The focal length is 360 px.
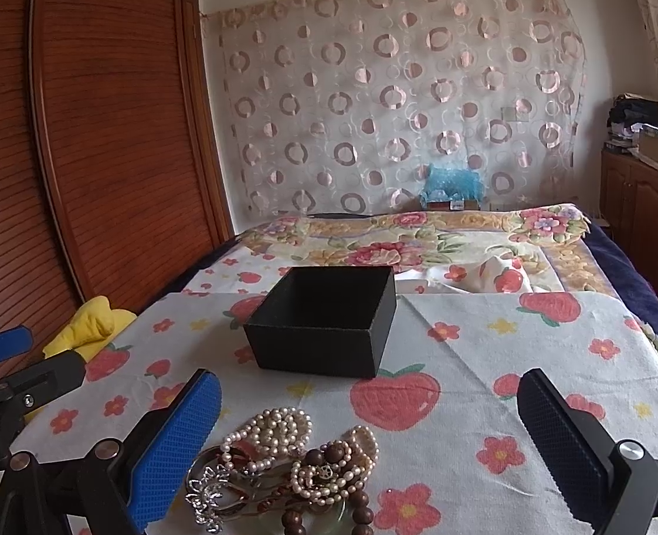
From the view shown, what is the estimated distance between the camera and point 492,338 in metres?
0.34

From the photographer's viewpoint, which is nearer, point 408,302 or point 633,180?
point 408,302

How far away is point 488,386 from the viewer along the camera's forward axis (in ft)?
0.93

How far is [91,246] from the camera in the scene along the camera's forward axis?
890 mm

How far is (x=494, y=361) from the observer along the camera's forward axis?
31.1 cm

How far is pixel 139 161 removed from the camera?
1069mm

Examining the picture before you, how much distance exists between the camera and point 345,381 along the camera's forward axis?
0.33 meters

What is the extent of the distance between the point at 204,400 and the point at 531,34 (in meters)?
2.29

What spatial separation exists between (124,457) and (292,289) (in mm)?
374

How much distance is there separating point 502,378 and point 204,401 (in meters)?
0.28

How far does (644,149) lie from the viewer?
1213 mm

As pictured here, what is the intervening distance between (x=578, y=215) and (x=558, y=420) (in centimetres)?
144.3

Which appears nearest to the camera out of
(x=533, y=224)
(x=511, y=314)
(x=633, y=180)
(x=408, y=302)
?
(x=511, y=314)

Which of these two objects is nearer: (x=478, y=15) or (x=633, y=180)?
(x=633, y=180)

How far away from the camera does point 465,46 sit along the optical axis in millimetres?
1684

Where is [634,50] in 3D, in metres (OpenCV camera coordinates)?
(1.817, -1.373, 1.296)

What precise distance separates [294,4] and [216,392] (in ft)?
7.86

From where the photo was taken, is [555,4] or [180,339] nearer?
[180,339]

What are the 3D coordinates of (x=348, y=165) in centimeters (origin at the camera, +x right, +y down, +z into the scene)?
(11.1, -63.2, 218.6)

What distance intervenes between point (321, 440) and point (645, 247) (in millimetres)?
1864

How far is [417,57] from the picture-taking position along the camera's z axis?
179.7cm

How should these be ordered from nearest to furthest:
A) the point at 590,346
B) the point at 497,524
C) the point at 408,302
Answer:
the point at 497,524
the point at 590,346
the point at 408,302

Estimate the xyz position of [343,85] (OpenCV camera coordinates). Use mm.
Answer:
(64, -1089, 1979)
